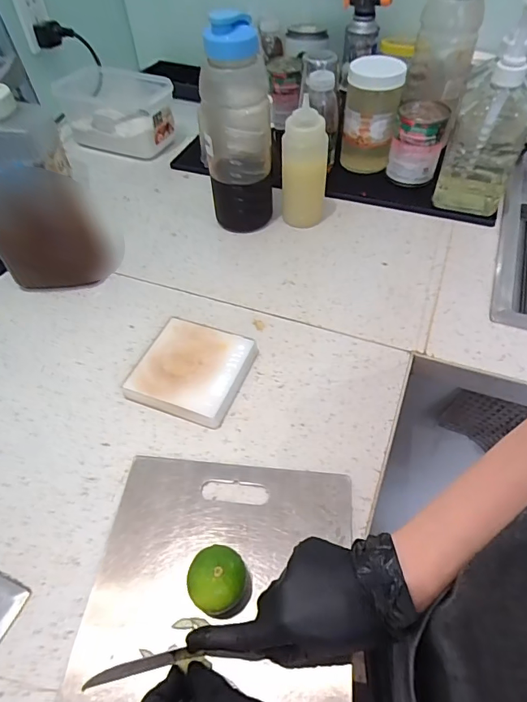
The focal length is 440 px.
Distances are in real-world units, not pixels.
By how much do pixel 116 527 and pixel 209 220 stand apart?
48.6cm

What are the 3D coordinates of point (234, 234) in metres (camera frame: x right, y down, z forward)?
(-0.045, -0.185, 0.701)

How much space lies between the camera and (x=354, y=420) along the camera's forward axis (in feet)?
1.617

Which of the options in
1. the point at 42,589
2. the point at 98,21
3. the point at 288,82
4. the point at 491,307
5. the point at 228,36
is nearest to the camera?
the point at 42,589

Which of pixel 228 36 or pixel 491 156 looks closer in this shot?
pixel 228 36

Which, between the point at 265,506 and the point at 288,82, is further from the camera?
the point at 288,82

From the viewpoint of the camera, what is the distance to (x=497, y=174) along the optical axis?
680 millimetres

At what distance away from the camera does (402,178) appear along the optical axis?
743 mm

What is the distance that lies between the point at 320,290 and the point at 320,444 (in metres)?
0.237

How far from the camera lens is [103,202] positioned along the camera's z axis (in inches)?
29.19

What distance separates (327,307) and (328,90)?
35.2 cm

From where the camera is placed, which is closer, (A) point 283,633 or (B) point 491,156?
(A) point 283,633

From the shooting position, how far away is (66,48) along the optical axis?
0.821m

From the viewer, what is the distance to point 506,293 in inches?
23.92

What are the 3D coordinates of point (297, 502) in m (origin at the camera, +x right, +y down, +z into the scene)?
(0.034, 0.150, 0.435)

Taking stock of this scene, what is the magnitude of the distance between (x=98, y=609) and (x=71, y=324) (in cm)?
35.3

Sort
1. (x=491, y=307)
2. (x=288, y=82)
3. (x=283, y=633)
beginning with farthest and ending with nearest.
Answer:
1. (x=288, y=82)
2. (x=491, y=307)
3. (x=283, y=633)

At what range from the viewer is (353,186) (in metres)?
0.746

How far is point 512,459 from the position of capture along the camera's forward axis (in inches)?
12.70

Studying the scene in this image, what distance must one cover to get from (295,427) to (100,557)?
0.230 metres

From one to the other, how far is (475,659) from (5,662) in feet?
1.178

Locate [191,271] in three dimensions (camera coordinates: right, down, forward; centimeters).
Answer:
(-10.6, -11.8, 65.2)

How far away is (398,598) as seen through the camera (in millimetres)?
311
